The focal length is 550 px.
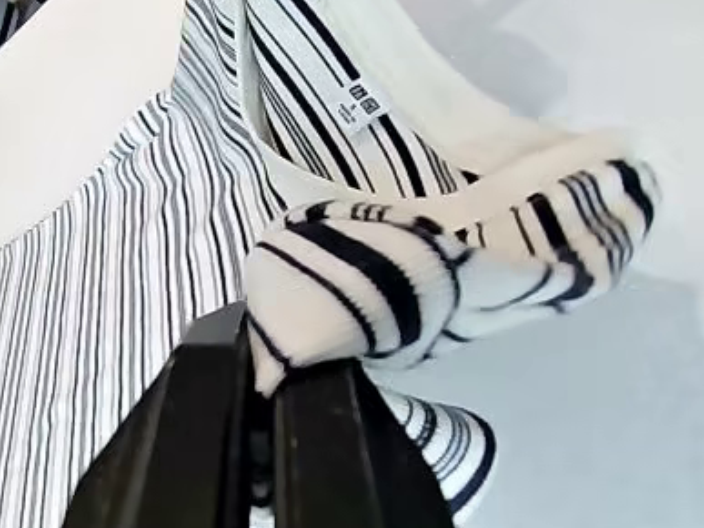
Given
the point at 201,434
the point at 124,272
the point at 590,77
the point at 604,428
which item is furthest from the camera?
the point at 124,272

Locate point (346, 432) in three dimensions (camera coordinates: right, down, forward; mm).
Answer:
(-1, 19, 62)

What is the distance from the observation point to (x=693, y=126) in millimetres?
198

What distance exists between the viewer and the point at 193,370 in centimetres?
6.7

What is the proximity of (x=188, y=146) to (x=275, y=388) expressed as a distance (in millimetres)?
320

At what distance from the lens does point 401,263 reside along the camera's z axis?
0.07 meters

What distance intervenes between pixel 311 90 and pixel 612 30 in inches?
5.07

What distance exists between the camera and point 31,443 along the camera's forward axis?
0.30 m

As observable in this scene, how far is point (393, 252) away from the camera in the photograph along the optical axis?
0.07 m

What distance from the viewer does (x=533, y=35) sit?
0.836 feet

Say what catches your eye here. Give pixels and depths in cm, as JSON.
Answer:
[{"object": "small label", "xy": [357, 110], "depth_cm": 18.0}]

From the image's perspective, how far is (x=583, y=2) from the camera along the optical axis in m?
0.25

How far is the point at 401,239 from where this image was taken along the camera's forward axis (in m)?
0.08

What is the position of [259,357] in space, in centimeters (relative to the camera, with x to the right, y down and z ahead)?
(-1.2, 1.2, 7.0)

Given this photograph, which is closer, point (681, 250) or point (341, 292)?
point (341, 292)

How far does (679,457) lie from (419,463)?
12.6 centimetres

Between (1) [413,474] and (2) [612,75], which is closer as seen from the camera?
(1) [413,474]
